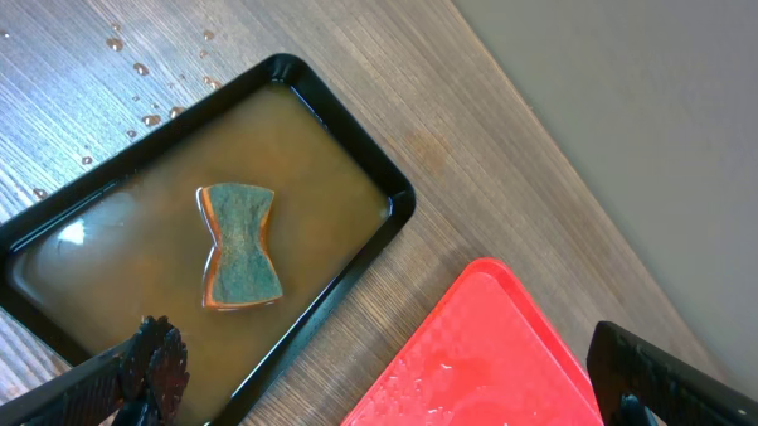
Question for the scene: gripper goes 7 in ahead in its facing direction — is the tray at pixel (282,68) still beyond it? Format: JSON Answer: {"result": true}
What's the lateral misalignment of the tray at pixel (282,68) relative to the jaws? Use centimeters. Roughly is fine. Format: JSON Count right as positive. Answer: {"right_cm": -9}
